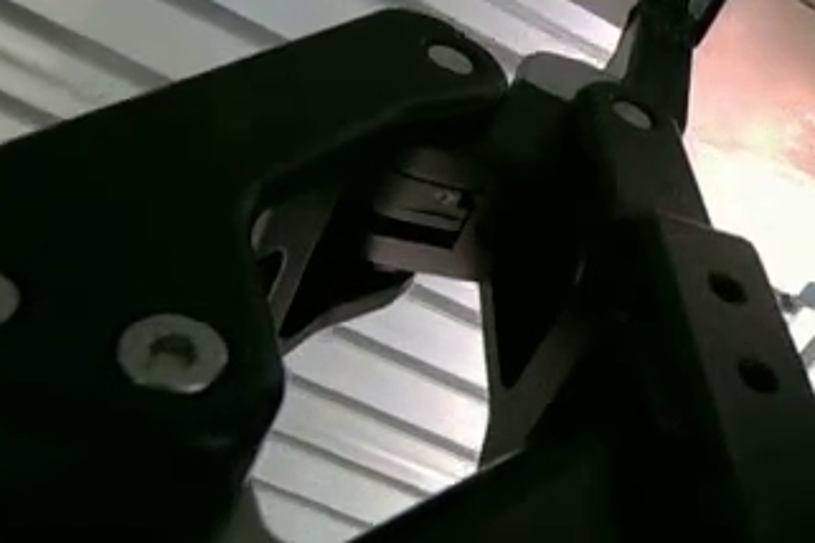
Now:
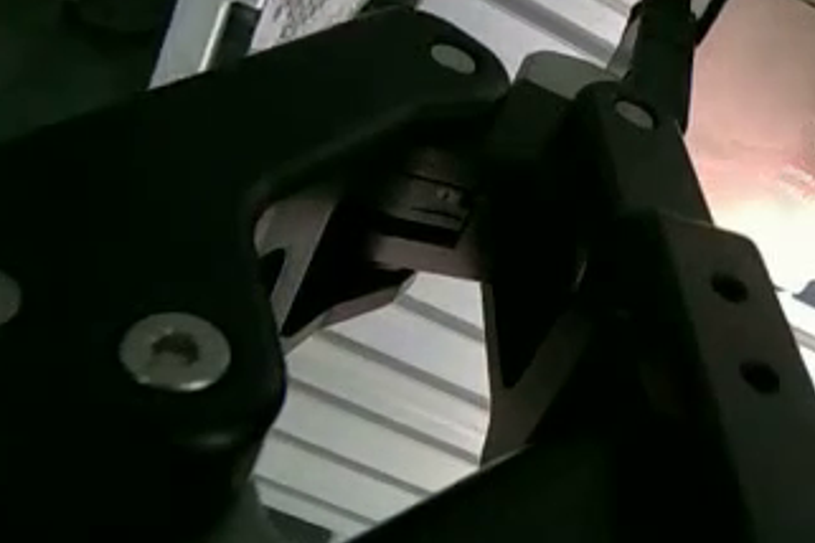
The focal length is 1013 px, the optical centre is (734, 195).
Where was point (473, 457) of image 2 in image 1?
hidden
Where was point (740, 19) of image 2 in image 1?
moved
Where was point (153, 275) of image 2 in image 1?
on the gripper
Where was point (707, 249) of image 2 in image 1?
on the gripper
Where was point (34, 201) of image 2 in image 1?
on the gripper
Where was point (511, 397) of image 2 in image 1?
on the gripper
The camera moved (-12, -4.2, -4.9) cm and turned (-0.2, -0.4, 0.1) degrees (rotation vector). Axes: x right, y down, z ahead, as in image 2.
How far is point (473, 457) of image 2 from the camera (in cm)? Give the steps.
Match in image 1: hidden, so can't triangulate
Estimated depth ≈ 51.8 cm
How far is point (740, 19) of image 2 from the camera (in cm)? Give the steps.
Match in image 1: it moved, so can't triangulate
Estimated depth ≈ 13.4 cm
